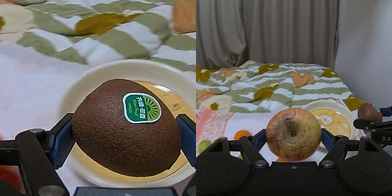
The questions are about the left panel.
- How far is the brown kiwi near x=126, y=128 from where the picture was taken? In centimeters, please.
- around 11.6 cm
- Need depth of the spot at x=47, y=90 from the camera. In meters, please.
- around 0.393 m
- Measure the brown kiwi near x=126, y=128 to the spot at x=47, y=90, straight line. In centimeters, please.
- around 29.2 cm
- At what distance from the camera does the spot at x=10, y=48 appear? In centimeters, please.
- around 50.9 cm
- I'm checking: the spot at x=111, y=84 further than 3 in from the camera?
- yes
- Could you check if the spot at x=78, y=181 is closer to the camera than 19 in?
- yes
